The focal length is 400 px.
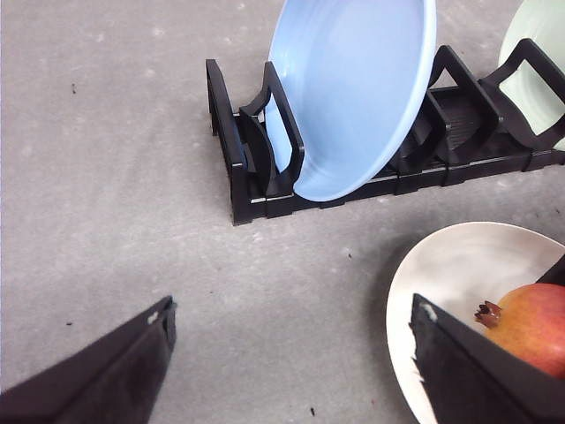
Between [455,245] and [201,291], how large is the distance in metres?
0.21

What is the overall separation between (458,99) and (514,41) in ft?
0.34

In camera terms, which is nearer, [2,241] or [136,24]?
[2,241]

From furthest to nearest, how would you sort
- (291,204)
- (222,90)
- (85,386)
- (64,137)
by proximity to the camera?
1. (64,137)
2. (291,204)
3. (222,90)
4. (85,386)

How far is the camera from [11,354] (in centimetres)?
27.4

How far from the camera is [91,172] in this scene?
36.3cm

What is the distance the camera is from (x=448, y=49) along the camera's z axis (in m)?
0.39

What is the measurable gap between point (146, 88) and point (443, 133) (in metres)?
0.30

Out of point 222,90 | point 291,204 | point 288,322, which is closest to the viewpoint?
point 288,322

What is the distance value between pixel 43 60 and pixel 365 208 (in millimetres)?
381

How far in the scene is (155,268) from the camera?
0.32 m

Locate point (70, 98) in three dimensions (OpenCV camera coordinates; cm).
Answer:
(-22.8, -11.5, 41.1)

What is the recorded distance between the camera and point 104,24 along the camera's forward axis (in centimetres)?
48.3

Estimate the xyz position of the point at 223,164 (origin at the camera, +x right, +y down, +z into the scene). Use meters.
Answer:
(-0.067, -0.045, 0.384)

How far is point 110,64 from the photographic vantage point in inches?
17.53

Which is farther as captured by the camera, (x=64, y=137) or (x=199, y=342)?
(x=64, y=137)

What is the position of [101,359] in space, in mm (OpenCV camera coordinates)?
(-41, 32, 87)

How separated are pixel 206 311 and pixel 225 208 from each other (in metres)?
0.10

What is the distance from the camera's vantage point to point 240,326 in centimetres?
30.2

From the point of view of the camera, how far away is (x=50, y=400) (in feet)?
0.24

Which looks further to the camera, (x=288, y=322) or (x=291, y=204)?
(x=291, y=204)

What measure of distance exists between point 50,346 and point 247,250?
154 mm

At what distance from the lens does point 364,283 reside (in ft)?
1.09
